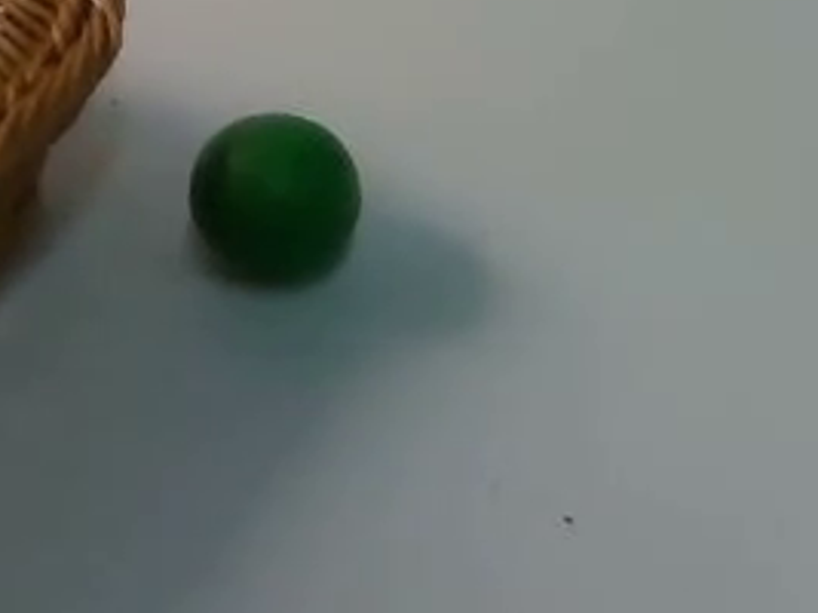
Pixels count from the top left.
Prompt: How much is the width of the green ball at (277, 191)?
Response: 0.043 m.

